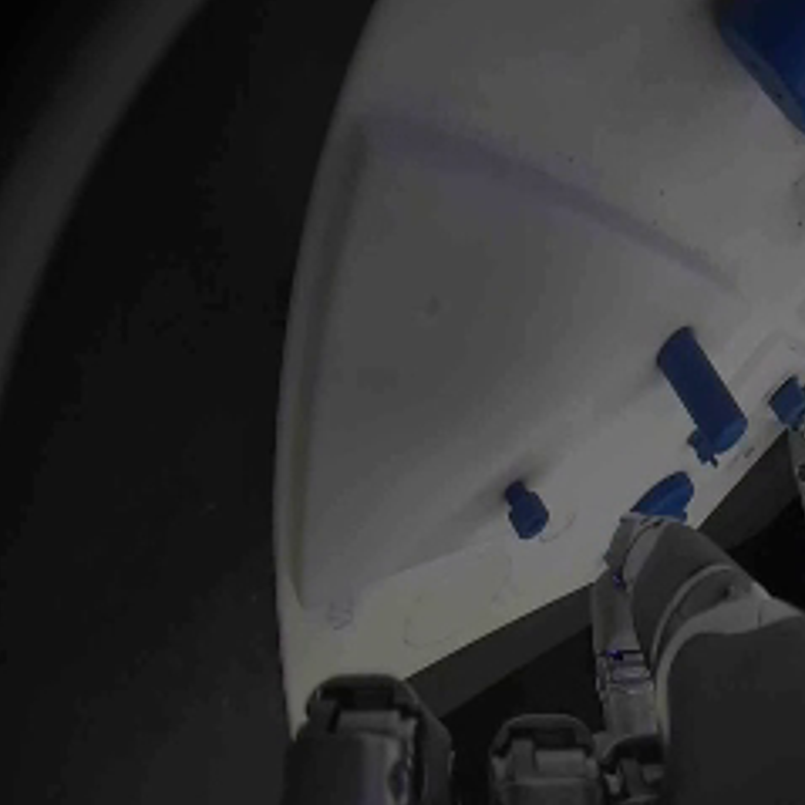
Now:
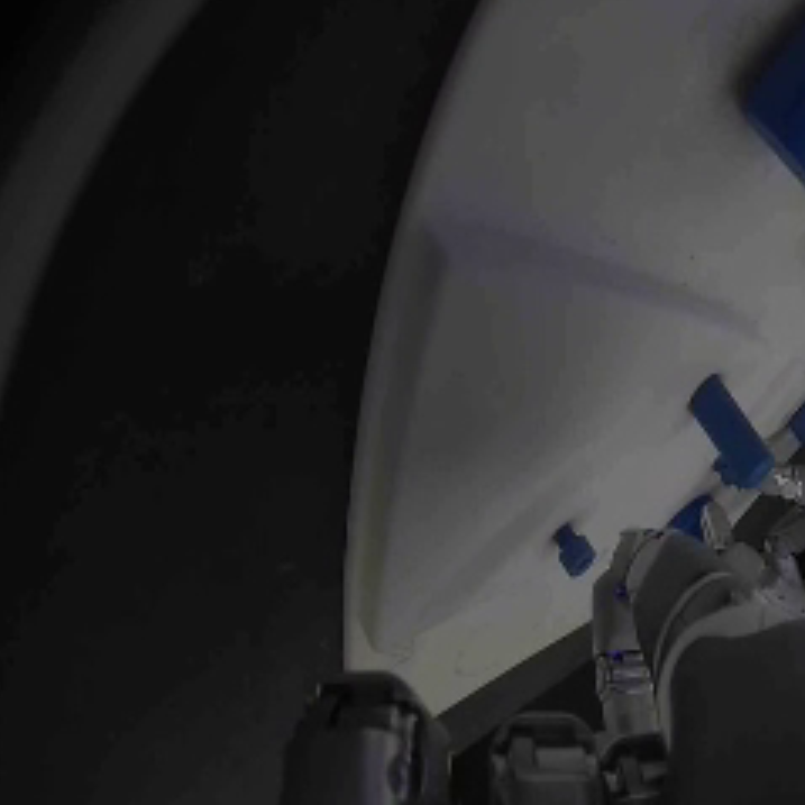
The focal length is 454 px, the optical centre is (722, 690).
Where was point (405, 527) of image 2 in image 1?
[329, 462]
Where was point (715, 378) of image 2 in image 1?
[688, 333]
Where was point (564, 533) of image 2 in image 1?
[515, 490]
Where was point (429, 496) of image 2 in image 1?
[355, 428]
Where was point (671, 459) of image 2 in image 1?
[641, 424]
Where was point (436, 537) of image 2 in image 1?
[366, 477]
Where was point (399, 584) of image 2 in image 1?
[325, 528]
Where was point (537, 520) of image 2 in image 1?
[484, 471]
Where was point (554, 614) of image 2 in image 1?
[514, 585]
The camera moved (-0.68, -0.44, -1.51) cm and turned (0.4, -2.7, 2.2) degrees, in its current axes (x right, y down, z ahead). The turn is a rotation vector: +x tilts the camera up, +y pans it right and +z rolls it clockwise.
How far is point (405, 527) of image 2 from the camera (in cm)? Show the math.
Same point in image 1: (329, 462)
Lens distortion: too large to triangulate
Depth ≈ 9.1 cm
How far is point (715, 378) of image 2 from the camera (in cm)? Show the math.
Same point in image 1: (688, 333)
Lens distortion: too large to triangulate
Depth ≈ 15.6 cm
